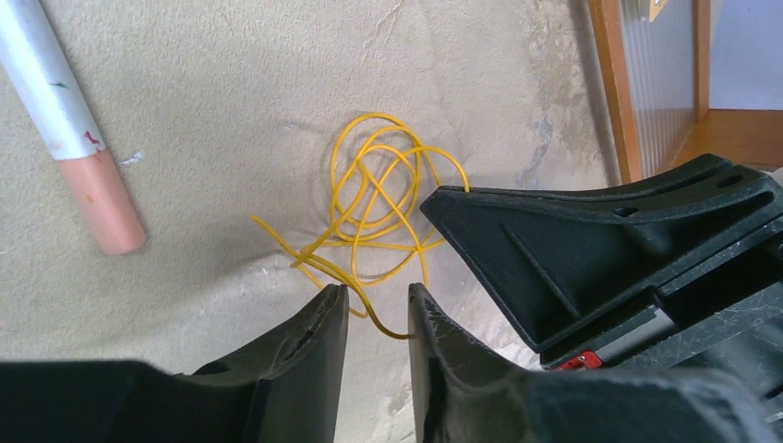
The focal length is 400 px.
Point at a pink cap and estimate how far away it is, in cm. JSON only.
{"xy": [90, 174], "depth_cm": 11.1}
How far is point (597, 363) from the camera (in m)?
0.150
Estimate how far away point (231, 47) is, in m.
0.136
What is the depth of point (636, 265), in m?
0.148
